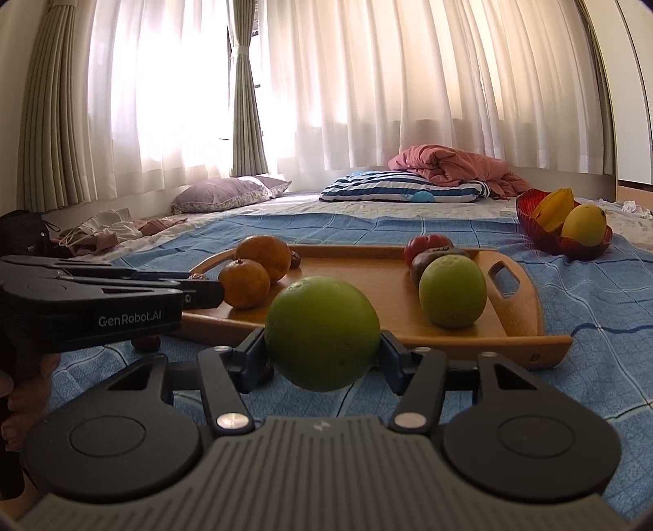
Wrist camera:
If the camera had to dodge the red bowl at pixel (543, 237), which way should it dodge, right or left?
left
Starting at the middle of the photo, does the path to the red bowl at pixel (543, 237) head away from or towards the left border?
away from
